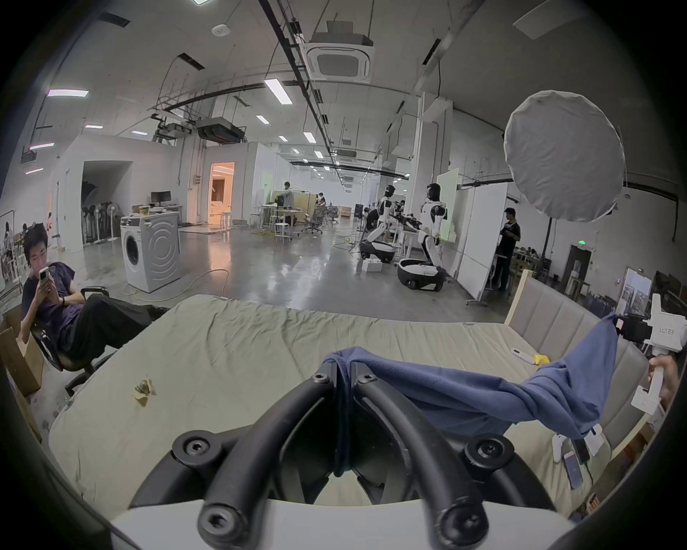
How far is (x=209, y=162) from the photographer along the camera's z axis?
5544 mm

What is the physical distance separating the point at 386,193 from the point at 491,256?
2348mm

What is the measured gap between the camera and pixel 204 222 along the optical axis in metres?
5.952

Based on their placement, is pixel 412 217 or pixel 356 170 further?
pixel 356 170

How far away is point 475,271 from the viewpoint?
2757 mm

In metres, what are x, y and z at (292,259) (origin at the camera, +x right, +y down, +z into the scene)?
(-0.942, -0.295, 3.632)

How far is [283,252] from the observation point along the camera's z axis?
398.0cm

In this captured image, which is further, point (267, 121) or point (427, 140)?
point (267, 121)

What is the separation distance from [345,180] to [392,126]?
8.576ft

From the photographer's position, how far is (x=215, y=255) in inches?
129.42

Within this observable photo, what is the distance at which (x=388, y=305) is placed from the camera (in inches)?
92.04

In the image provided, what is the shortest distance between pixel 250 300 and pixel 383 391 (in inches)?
86.81

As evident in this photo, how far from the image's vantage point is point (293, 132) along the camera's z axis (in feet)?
20.011

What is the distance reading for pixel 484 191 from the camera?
2.571m

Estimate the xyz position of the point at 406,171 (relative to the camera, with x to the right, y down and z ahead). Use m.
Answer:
(2.277, -3.785, 6.570)

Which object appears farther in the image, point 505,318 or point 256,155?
point 256,155

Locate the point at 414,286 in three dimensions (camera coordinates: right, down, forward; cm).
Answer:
(103.0, 15.4, 284.4)

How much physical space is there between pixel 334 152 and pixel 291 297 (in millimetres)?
6678

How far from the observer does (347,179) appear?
6.801 m

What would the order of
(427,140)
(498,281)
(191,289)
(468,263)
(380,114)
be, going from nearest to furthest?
(191,289)
(468,263)
(498,281)
(427,140)
(380,114)

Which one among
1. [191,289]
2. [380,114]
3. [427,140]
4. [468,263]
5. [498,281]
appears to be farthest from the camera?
[380,114]

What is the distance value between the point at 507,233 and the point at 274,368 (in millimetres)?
4568

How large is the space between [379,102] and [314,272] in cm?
595.9
